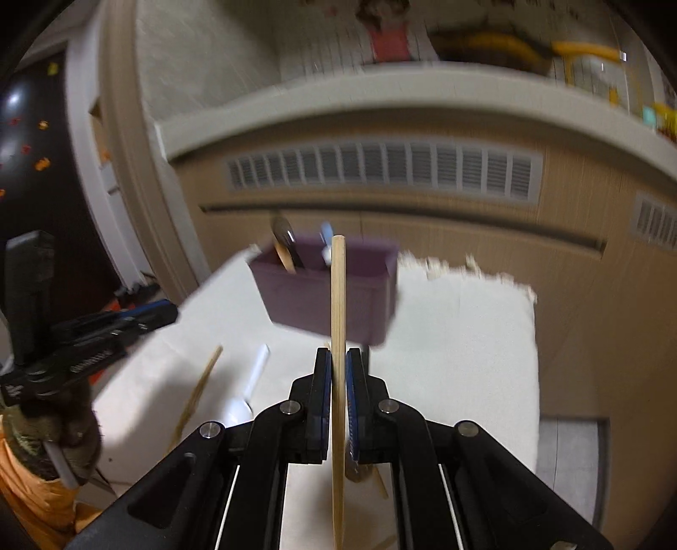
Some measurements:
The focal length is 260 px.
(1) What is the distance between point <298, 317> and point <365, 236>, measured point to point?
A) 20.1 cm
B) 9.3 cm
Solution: A)
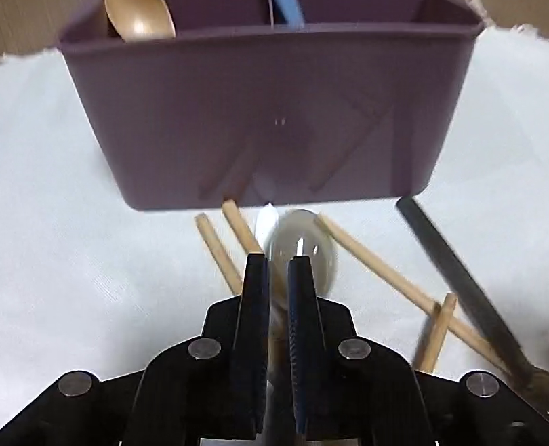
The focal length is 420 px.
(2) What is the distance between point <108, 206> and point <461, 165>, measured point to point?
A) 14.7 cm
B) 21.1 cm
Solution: B)
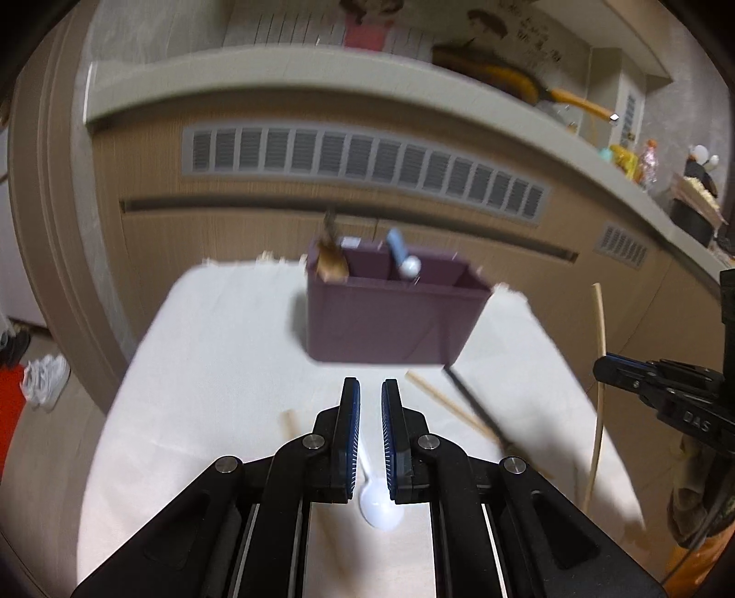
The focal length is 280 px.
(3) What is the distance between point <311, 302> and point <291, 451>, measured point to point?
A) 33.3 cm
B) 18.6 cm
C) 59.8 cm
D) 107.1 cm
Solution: B)
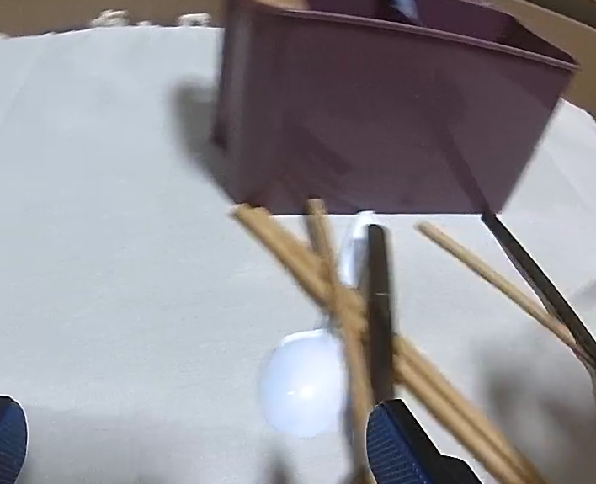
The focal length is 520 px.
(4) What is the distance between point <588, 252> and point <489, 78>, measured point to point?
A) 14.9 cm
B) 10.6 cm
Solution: A)
